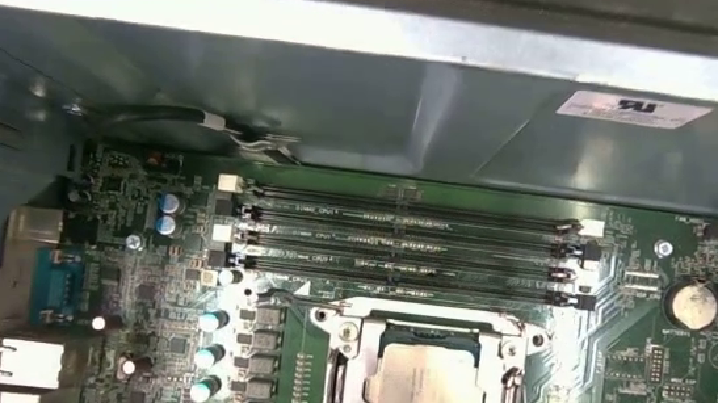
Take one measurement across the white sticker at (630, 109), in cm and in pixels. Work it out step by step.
True span ≈ 3.1 cm
Edges: (566, 101), (696, 119)
Span in the image = √((696 - 566)² + (119 - 101)²) = 131 px
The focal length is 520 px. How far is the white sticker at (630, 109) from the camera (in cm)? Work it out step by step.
Distance = focal length × true span / span in the image = 520 × 3.1 / 131 = 12.3 cm
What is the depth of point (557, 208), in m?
0.23
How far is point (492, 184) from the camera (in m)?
0.22
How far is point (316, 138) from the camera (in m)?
0.20
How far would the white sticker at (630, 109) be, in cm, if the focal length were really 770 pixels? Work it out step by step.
Distance = focal length × true span / span in the image = 770 × 3.1 / 131 = 18.2 cm
